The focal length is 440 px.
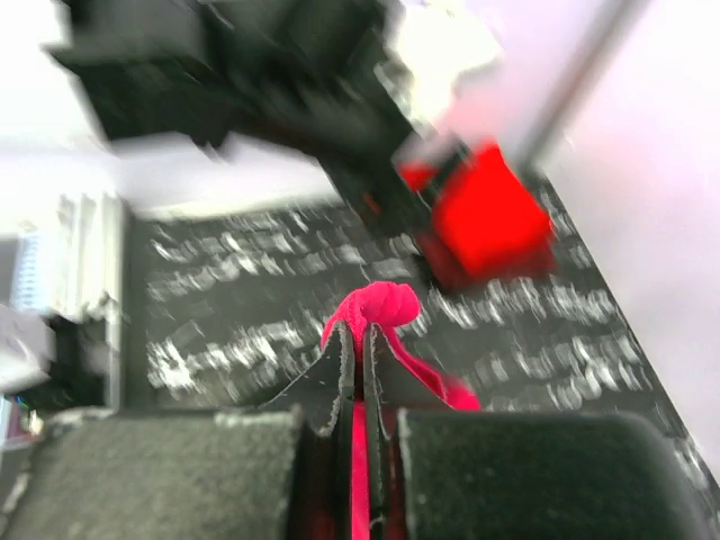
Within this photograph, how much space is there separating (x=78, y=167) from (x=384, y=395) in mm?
697

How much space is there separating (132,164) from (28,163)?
128 mm

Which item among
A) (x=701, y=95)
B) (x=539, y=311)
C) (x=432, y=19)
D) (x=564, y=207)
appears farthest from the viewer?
(x=564, y=207)

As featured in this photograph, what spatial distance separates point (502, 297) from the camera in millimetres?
688

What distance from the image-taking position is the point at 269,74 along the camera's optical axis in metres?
0.237

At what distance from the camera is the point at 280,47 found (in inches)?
8.89

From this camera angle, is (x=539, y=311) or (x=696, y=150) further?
(x=539, y=311)

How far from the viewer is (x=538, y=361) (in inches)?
25.23

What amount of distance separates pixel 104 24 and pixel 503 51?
55.1 centimetres

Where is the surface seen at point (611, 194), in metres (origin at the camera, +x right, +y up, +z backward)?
(0.387, 0.127, -0.685)

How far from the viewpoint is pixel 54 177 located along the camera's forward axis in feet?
2.049

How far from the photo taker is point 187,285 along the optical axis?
0.638m

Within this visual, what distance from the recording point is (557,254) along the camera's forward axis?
0.742 meters

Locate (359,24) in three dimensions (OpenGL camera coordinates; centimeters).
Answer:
(-0.3, 13.0, -22.8)

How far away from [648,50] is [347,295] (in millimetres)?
529

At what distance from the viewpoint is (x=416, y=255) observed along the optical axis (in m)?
0.709

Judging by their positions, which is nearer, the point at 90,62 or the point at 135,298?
the point at 90,62
